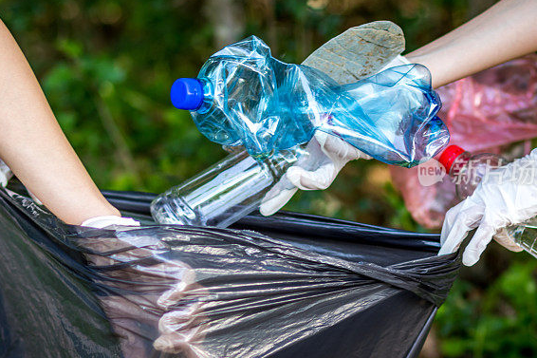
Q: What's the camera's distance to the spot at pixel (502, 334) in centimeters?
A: 137.2
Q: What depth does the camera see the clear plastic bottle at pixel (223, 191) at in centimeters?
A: 95.3
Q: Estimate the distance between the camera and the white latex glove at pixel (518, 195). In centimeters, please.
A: 85.8
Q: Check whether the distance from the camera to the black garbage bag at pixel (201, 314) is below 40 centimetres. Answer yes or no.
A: no
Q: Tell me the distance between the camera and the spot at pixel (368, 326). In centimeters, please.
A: 87.5
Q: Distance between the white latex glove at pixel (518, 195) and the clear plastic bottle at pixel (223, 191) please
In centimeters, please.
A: 31.7
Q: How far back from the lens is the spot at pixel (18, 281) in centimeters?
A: 93.7
